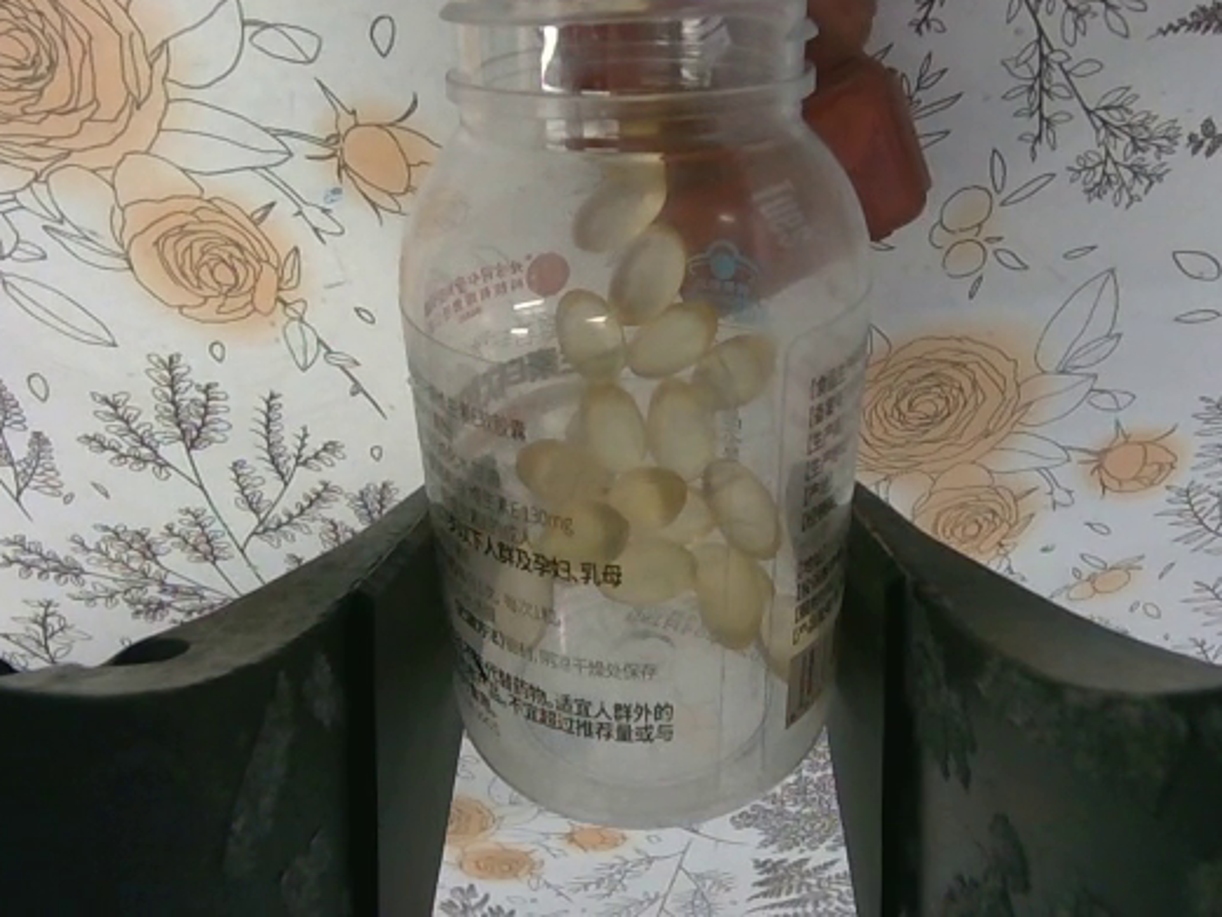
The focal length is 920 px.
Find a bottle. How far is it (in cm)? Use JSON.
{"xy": [636, 388], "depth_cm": 8.3}
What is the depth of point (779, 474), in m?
0.092
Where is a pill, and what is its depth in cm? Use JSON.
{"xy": [674, 341], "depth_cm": 8.2}
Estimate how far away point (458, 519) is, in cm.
9.7
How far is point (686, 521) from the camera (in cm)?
8.9
